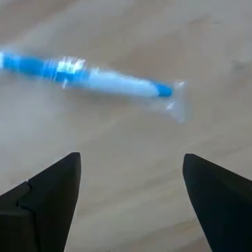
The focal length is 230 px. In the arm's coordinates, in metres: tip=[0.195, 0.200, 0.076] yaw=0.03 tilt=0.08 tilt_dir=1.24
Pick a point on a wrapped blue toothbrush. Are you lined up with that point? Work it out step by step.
Wrapped blue toothbrush: at (37, 69)
Where the gripper would land: (122, 127)
Gap right in the image: about -0.061 m
Gap up in the image: about 0.045 m
Image right, in the arm's axes = (cos(yaw), sin(yaw)) = (cos(0.03), sin(0.03)) = (1.000, 0.030)
Image up, in the arm's axes = (-sin(yaw), cos(yaw)) = (-0.030, 1.000)
Move = gap right * image right + gap up * image up = -0.061 * (1.000, 0.030) + 0.045 * (-0.030, 1.000) = (-0.062, 0.043) m
New position = tip + move = (0.195, 0.200) + (-0.062, 0.043) = (0.133, 0.243) m
Distance to move = sqrt((-0.062)^2 + 0.043^2) = 0.075 m
Lined up (within 0.02 m)? 0.075 >= 0.02, so no
